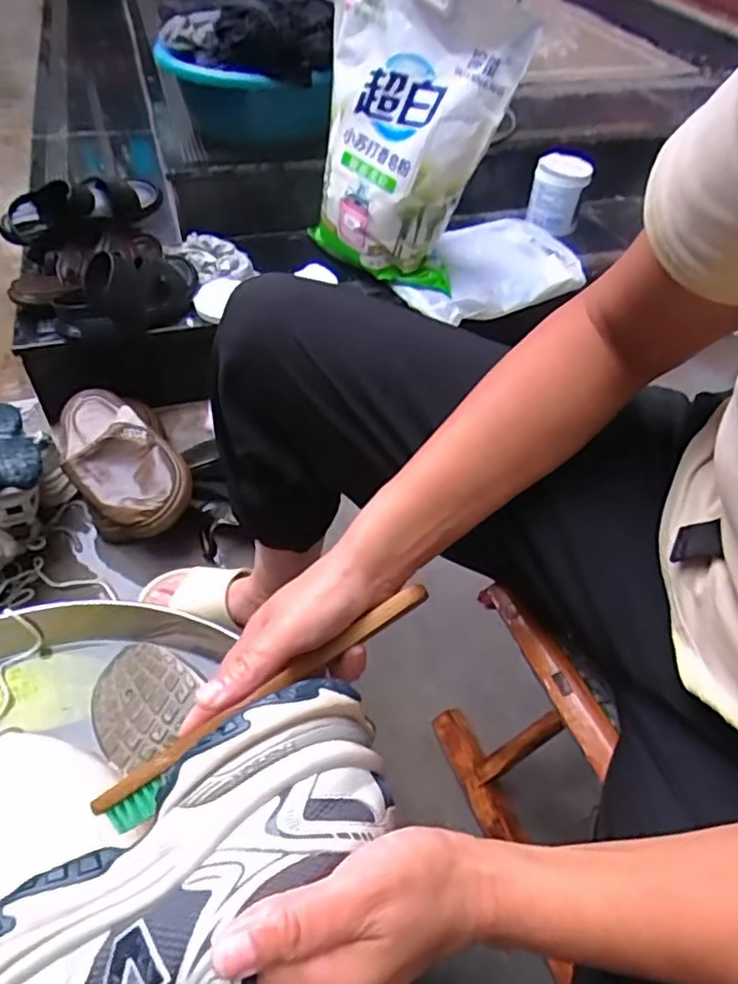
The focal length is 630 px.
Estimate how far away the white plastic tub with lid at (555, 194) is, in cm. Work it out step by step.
Opposite edges: (571, 154), (544, 229)
Physical span across the line of sight ≈ 16.1 cm
Span in the image = √((571 − 544)² + (229 − 154)²) = 80 px
Distance = focal length × physical span / span in the image = 630 × 16.1 / 80 = 126.8 cm
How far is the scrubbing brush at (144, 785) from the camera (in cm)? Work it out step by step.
Opposite edges: (109, 822), (412, 584)
Physical span across the line of sight ≈ 23.3 cm
Span in the image = √((412 − 109)² + (822 − 584)²) = 385 px
Distance = focal length × physical span / span in the image = 630 × 23.3 / 385 = 38.1 cm
